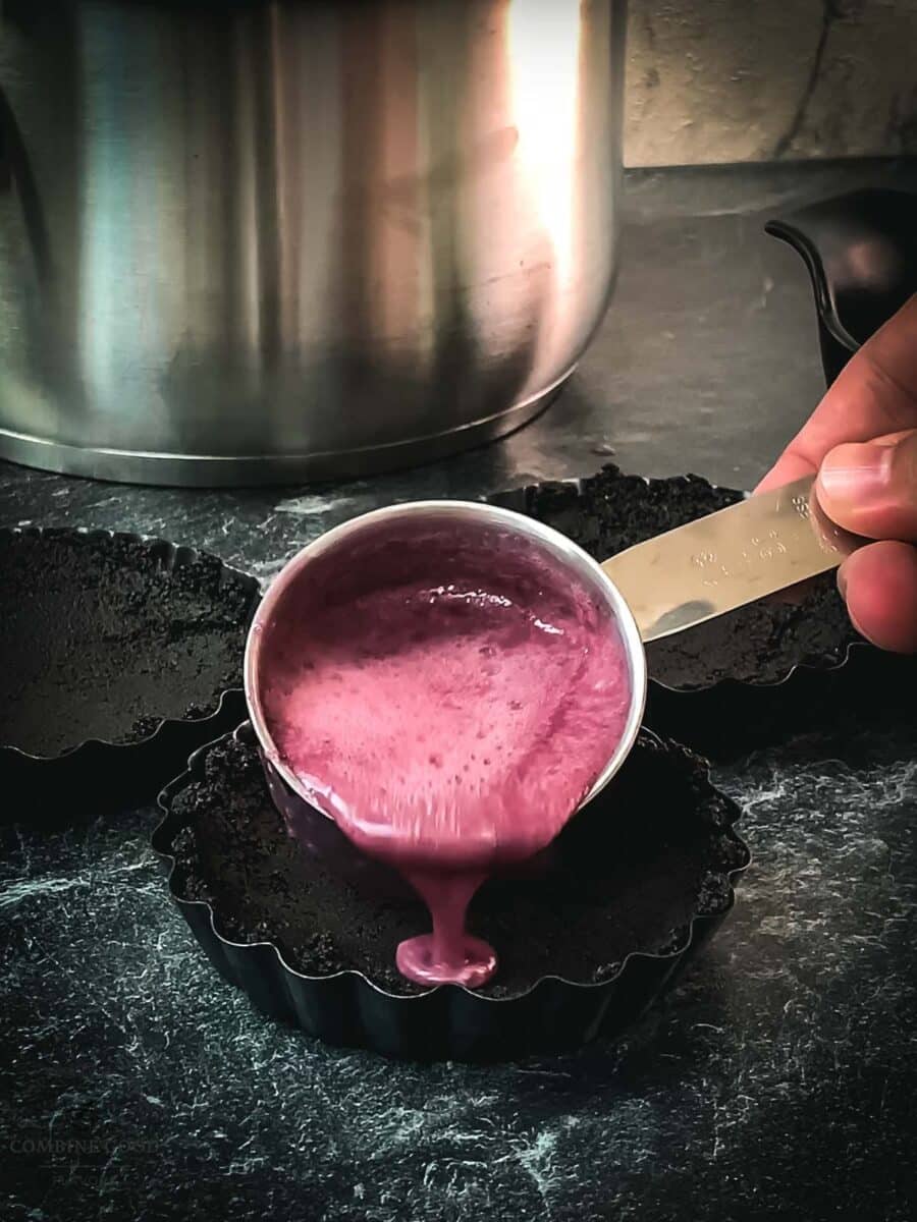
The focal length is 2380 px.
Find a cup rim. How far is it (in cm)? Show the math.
Location: (478, 514)
Edges: (258, 613), (632, 617)
Apparent size = √((632 − 258)² + (617 − 613)²) = 374 px
Real size ≈ 6.9 cm
Depth = focal length × real size / apparent size = 2380 × 6.9 / 374 = 43.9 cm
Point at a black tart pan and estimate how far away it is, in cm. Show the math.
Location: (534, 924)
Edges: (182, 909), (730, 904)
Apparent size = √((730 − 182)² + (909 − 904)²) = 548 px
Real size ≈ 10.3 cm
Depth = focal length × real size / apparent size = 2380 × 10.3 / 548 = 44.7 cm
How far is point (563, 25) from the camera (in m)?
0.526
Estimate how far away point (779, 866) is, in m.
0.474
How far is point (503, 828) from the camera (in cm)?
42.1
